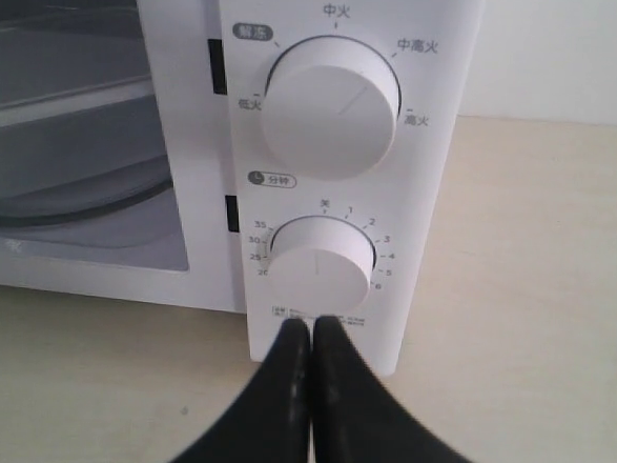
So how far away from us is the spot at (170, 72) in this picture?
21 cm

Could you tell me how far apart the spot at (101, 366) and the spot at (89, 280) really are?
5 cm

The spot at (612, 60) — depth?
48 cm

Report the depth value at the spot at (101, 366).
32 cm

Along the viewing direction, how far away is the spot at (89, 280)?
32 cm

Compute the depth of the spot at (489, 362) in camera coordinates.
32 cm

